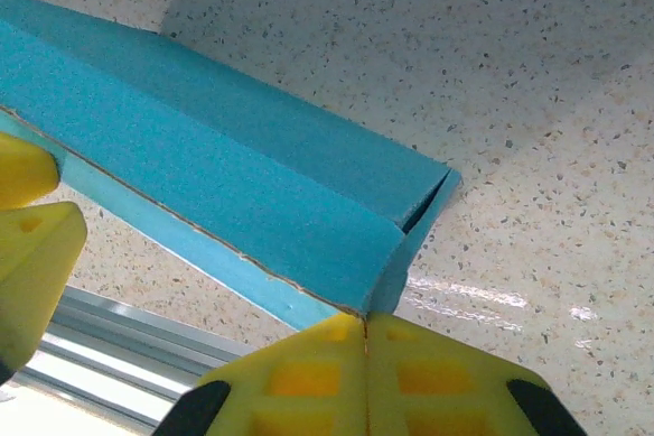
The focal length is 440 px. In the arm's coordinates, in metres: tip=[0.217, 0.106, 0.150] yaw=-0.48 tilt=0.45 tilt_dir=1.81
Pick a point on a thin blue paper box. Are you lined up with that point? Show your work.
Thin blue paper box: pixel (215, 161)
Spot straight below the gripper: (448, 205)
Offset right in the image ≈ -0.046 m
Offset up in the image ≈ 0.035 m
Image right, in the arm's axes = (cos(yaw), sin(yaw)) = (cos(-0.48), sin(-0.48)) = (0.887, -0.462)
Image up, in the arm's axes = (-sin(yaw), cos(yaw)) = (0.462, 0.887)
Move = offset right * image right + offset up * image up = -0.046 * (0.887, -0.462) + 0.035 * (0.462, 0.887) = (-0.025, 0.052) m
Target = tip + move = (0.217, 0.106) + (-0.025, 0.052) = (0.192, 0.158) m
Distance to move = sqrt((-0.025)^2 + 0.052^2) = 0.058 m
Lined up (within 0.02 m)? 0.058 >= 0.02, so no
